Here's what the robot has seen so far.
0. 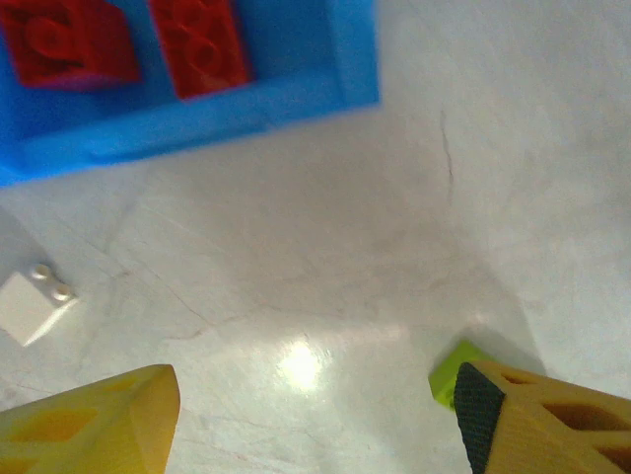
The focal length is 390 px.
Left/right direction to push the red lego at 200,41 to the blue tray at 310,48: right.
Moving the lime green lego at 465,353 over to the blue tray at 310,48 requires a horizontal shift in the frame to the left.
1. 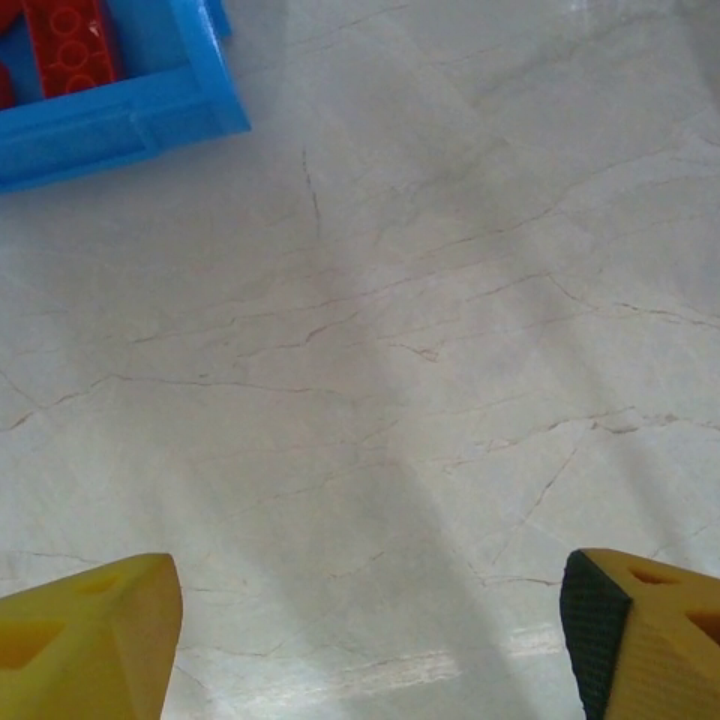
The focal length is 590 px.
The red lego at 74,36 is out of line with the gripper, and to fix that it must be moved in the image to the right.
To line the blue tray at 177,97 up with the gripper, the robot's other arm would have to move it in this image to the right.
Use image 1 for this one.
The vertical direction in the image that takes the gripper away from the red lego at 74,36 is down.
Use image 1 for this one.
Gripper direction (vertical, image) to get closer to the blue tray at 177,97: up.
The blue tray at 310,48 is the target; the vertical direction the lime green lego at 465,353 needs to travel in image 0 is up.
